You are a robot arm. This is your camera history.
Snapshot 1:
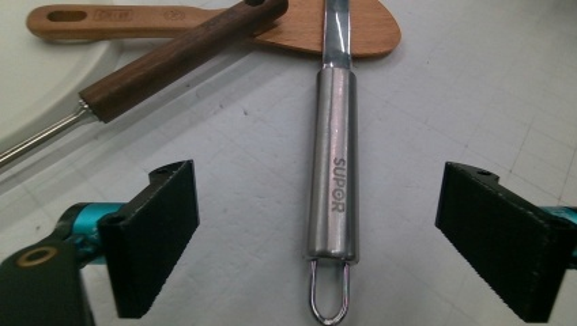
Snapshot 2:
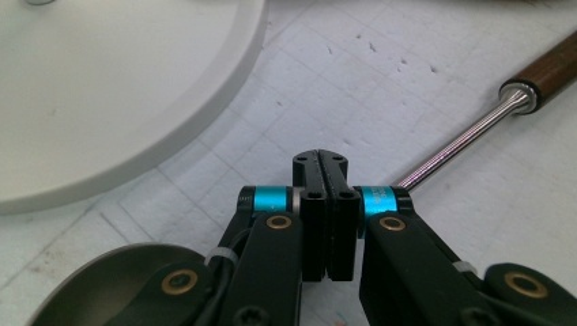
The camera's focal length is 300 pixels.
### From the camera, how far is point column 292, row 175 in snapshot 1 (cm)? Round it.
14 centimeters

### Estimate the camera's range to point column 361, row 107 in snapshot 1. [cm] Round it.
17 centimeters

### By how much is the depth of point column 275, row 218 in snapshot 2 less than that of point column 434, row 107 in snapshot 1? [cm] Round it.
11 centimeters

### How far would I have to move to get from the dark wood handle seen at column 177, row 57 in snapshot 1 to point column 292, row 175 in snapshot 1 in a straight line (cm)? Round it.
8 centimeters

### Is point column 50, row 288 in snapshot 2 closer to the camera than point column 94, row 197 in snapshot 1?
yes

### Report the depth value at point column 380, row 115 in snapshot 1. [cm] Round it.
16 centimeters

